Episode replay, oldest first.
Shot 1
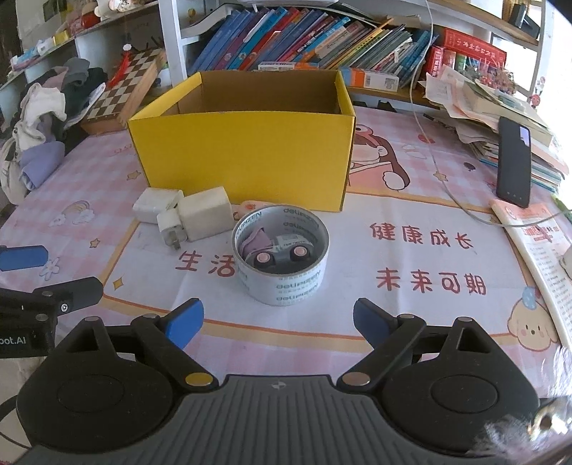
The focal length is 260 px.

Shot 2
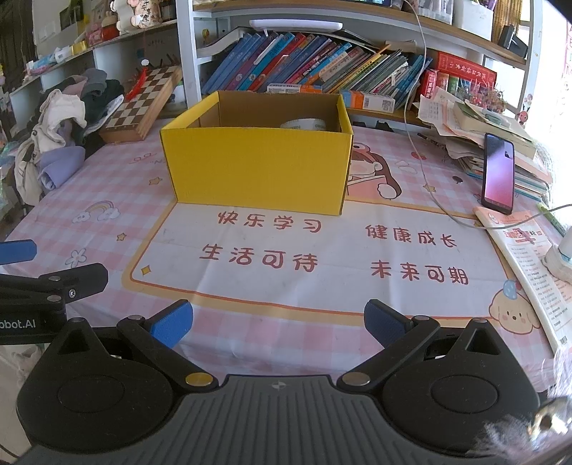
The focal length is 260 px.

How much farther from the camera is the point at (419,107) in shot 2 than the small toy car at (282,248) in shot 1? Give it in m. 0.312 m
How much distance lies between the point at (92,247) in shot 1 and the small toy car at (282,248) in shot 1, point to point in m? 0.237 m
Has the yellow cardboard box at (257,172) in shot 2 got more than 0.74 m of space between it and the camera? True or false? false
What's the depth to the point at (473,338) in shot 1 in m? 0.067 m
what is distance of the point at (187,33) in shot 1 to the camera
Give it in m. 0.486 m
